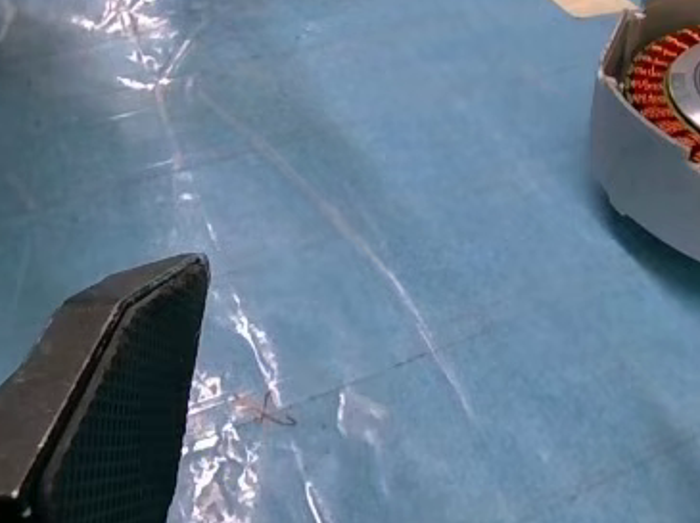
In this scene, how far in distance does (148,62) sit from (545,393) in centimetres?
16.3

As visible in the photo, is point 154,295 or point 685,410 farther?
point 685,410

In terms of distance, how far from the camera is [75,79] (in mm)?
235

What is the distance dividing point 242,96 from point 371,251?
7.5cm

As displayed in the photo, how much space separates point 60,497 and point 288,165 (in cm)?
14.8

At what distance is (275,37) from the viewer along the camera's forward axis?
0.25m

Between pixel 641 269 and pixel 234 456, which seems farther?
pixel 641 269

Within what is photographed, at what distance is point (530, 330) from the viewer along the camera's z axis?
0.540ft

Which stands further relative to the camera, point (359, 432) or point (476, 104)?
point (476, 104)

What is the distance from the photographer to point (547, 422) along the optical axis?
149 mm

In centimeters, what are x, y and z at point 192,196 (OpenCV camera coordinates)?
(-4.0, -1.7, 19.6)

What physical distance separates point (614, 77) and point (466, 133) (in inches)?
1.84

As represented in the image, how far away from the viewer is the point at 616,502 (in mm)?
137

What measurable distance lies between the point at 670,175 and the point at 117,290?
11.6 cm

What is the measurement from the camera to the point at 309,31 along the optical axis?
10.02 inches

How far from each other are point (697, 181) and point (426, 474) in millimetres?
78

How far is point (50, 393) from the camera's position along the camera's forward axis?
2.66 inches

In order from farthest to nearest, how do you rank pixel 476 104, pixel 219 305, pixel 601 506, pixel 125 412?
1. pixel 476 104
2. pixel 219 305
3. pixel 601 506
4. pixel 125 412

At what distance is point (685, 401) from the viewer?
0.15m

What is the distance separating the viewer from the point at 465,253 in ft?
0.59

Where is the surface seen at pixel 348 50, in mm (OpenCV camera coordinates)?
(-1, -69, 245)

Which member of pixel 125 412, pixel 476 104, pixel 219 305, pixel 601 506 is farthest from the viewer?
pixel 476 104

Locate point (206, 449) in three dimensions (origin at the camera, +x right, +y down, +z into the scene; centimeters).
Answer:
(-2.7, 3.5, 14.5)
